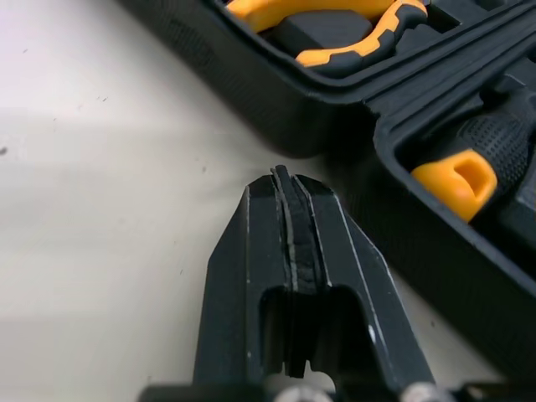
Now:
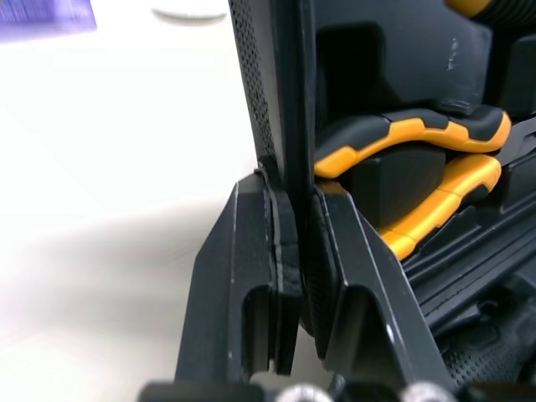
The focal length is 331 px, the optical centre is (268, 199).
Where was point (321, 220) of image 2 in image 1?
on the gripper
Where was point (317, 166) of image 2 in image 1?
moved
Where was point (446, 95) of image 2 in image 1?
out of view
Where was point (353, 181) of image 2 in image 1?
moved
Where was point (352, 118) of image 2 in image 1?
moved
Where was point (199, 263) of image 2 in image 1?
on the gripper
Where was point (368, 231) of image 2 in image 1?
on the gripper
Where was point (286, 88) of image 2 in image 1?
moved
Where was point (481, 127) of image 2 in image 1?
out of view
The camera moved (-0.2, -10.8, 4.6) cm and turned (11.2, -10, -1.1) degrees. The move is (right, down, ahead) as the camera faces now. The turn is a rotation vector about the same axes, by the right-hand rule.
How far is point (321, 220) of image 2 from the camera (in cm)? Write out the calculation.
Same point in image 1: it moves with the camera, so can't triangulate
Depth ≈ 6.6 cm
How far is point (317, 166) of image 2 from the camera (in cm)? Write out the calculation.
Same point in image 1: it moved, so can't triangulate
Depth ≈ 7.7 cm
